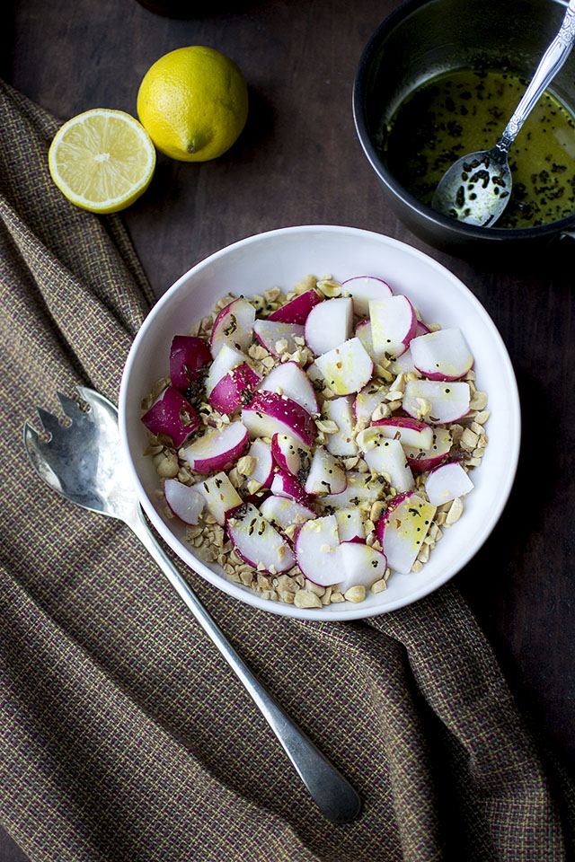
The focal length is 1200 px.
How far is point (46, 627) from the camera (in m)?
0.602
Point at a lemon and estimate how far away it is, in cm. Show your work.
Pixel: (193, 103)
Endpoints: (190, 161), (196, 45)
Size in the image = sqrt((196 - 190)^2 + (161 - 45)^2) = 116 px
True size ≈ 5.9 cm
Depth = focal length * true size / size in the image = 1200 * 5.9 / 116 = 61.0 cm
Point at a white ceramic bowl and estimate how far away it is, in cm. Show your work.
Pixel: (342, 263)
Endpoints: (178, 279), (504, 503)
Size in the image = sqrt((504 - 178)^2 + (503 - 279)^2) = 396 px
True size ≈ 19.3 cm
Depth = focal length * true size / size in the image = 1200 * 19.3 / 396 = 58.5 cm
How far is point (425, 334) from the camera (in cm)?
58.7
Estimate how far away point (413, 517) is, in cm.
56.5
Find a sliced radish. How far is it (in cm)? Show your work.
Pixel: (404, 530)
Endpoints: (393, 568), (414, 493)
Size in the image = sqrt((414 - 393)^2 + (568 - 493)^2) = 78 px
True size ≈ 3.7 cm
Depth = focal length * true size / size in the image = 1200 * 3.7 / 78 = 56.9 cm
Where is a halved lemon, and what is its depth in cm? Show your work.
Pixel: (102, 160)
Endpoints: (48, 161), (154, 159)
Size in the image = sqrt((154 - 48)^2 + (161 - 159)^2) = 106 px
True size ≈ 5.5 cm
Depth = focal length * true size / size in the image = 1200 * 5.5 / 106 = 62.3 cm
